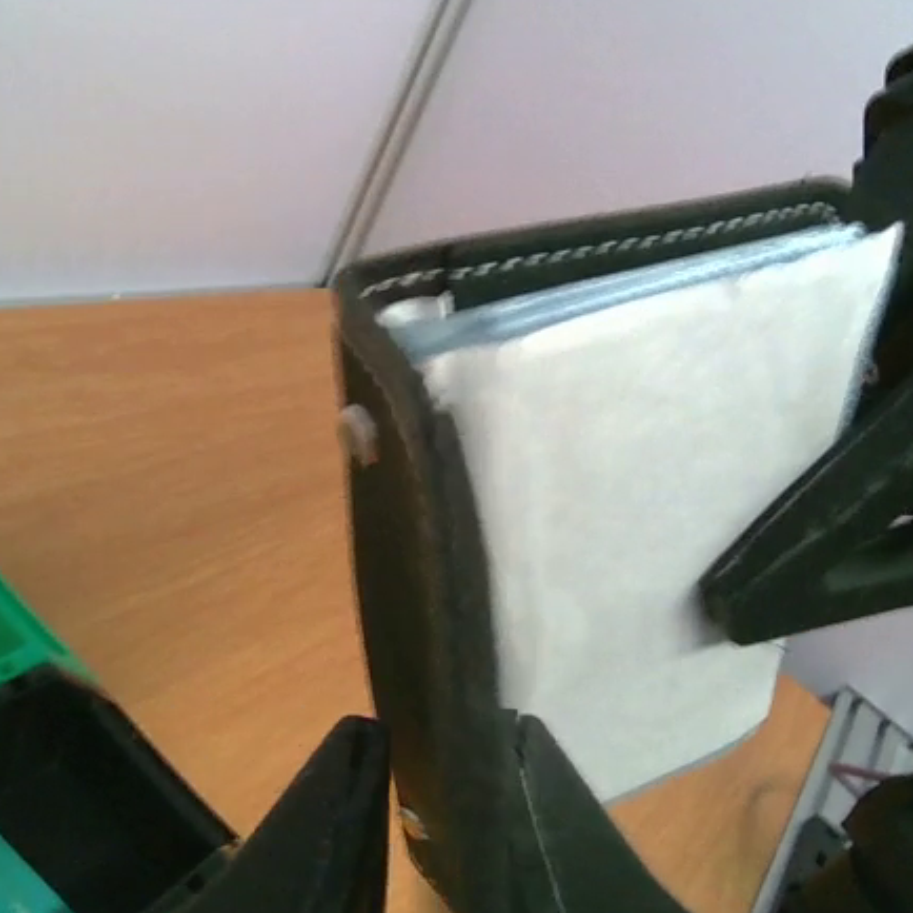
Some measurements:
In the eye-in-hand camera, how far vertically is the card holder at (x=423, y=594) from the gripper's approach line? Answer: Up 2.4 cm.
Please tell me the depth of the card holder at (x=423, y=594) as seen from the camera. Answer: 8.3 cm.
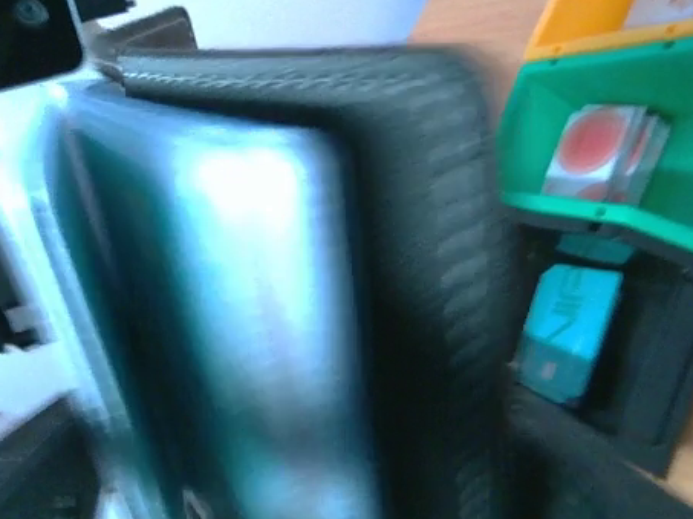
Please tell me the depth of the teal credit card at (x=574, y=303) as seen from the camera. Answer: 40.9 cm.
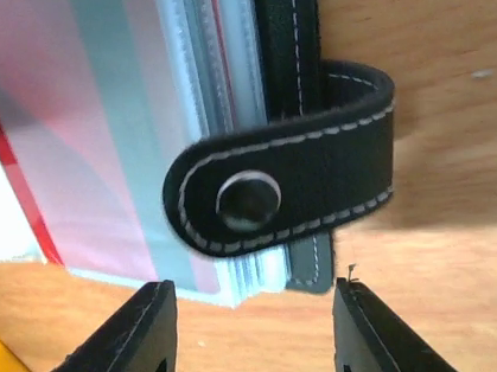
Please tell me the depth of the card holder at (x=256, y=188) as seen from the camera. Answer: 7.1 cm.
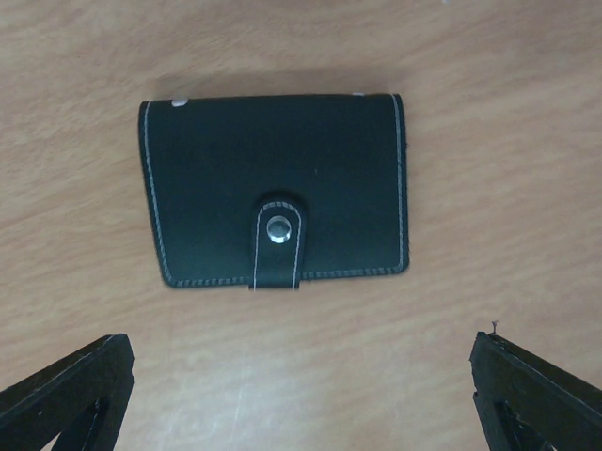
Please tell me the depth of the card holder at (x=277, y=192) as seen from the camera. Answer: 14.8 cm.
